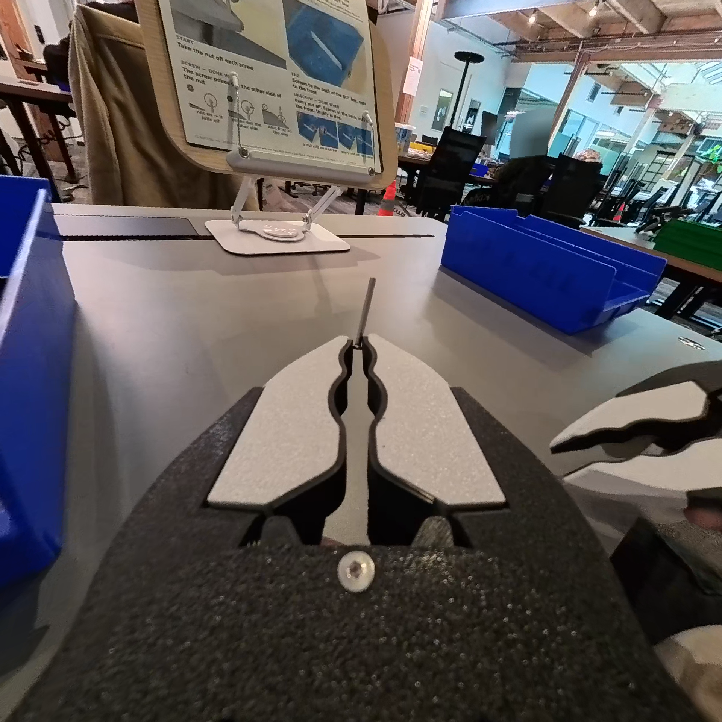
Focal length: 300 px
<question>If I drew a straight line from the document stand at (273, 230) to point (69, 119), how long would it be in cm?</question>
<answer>Just about 428.8 cm.</answer>
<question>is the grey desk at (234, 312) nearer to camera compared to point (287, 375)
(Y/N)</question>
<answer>N</answer>
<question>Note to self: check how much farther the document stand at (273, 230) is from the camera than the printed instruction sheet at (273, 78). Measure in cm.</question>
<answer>That's about 15.5 cm.</answer>
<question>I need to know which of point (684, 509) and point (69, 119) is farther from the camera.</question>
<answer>Point (69, 119) is deeper.</answer>
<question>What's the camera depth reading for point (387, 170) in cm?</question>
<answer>Estimated at 50.1 cm.</answer>
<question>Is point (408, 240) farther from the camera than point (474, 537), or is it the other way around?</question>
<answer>My answer is point (408, 240).</answer>
